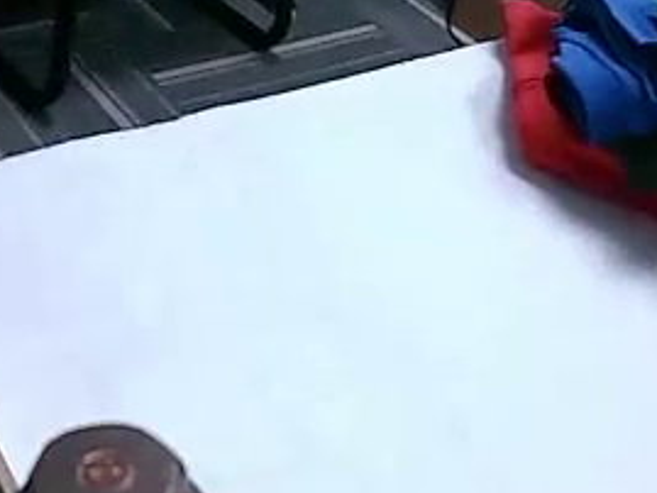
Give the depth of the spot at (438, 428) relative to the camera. 375mm
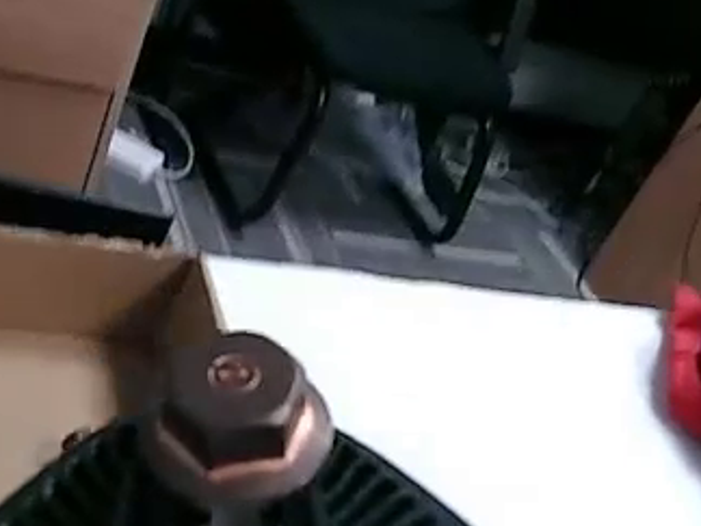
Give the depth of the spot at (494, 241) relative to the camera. 2577mm
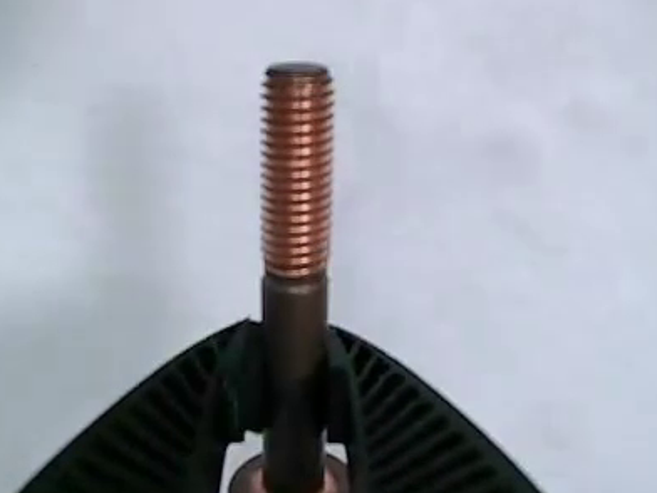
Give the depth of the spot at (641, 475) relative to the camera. 199mm
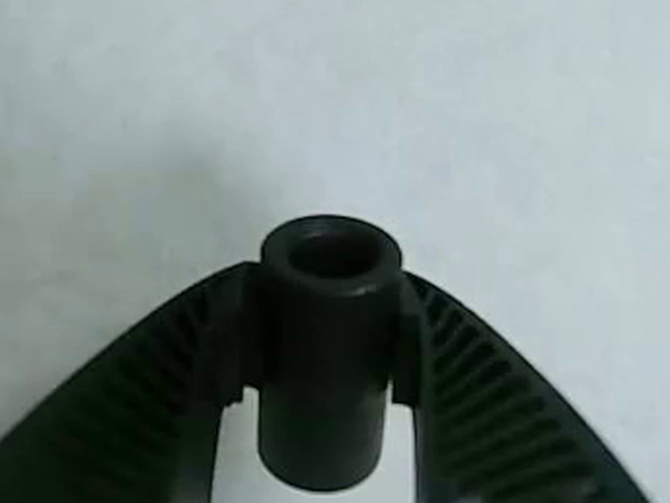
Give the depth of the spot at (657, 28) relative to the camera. 179mm
